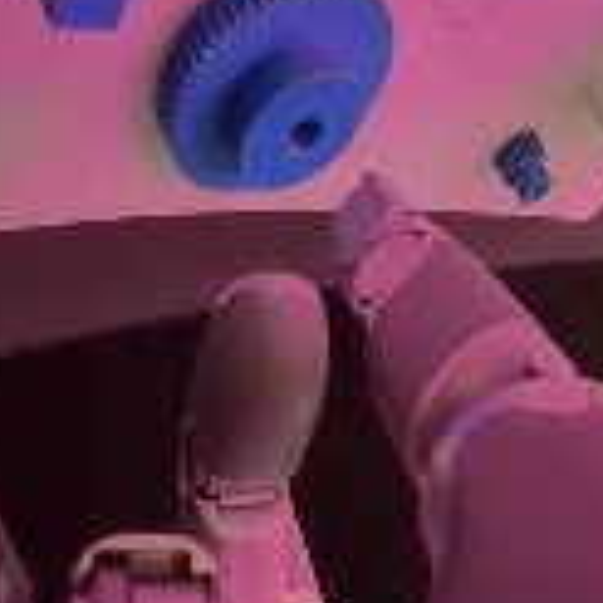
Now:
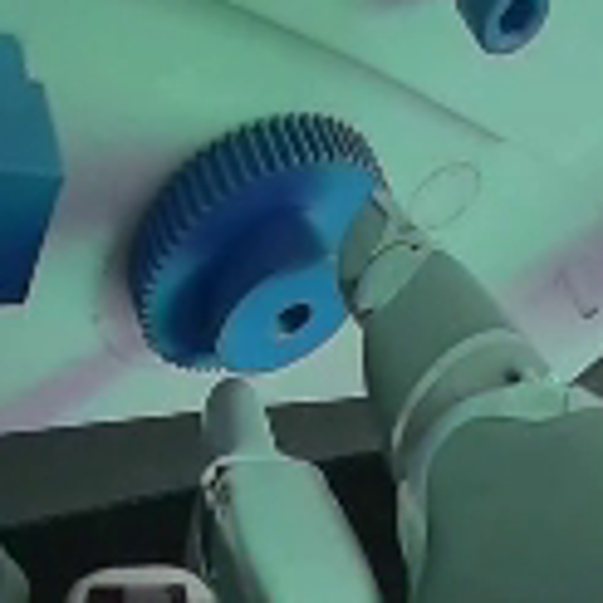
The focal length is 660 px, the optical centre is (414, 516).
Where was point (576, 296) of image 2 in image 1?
[598, 110]
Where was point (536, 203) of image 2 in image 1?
[563, 5]
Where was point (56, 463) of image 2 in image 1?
[106, 262]
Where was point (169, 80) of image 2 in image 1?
out of view
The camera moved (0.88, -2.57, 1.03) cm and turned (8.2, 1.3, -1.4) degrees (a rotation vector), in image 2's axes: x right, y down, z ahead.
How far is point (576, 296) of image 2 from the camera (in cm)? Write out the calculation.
Match in image 1: (598, 110)
Lens distortion: too large to triangulate
Depth by eye ≈ 27.4 cm
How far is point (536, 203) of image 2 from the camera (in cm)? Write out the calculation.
Match in image 1: (563, 5)
Lens distortion: too large to triangulate
Depth by eye ≈ 19.7 cm
